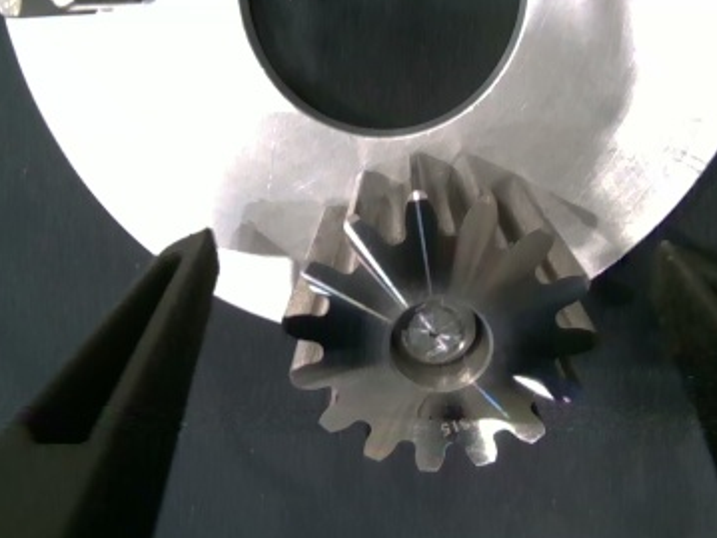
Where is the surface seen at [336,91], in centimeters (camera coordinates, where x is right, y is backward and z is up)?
(-0.4, -12.9, 3.5)

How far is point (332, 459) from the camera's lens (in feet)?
0.546

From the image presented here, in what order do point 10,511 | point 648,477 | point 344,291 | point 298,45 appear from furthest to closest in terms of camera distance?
point 648,477
point 298,45
point 344,291
point 10,511

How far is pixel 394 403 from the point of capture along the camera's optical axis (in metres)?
0.114

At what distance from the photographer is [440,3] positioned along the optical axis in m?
0.121

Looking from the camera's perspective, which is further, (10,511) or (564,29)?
(564,29)

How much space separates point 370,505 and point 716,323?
10.4 cm

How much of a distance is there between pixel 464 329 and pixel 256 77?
0.062 metres

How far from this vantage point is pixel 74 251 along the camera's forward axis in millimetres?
146

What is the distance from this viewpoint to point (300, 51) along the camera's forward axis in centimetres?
12.7

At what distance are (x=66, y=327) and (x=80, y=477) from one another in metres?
0.089

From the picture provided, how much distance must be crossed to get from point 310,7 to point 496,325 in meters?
0.069

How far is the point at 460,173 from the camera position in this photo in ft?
0.404

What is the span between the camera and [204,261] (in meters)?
0.118

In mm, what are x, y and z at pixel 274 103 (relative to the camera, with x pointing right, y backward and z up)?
(-16, -127, 32)

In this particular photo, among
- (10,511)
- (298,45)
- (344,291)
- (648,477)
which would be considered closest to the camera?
(10,511)

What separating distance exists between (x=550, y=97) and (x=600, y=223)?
0.027m

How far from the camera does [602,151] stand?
0.408ft

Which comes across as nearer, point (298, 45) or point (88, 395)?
point (88, 395)

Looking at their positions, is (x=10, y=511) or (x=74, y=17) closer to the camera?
(x=10, y=511)

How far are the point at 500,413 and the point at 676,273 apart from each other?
0.139 ft

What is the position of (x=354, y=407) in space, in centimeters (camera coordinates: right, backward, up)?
(-0.1, -11.6, -2.5)

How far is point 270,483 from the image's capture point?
0.559 feet
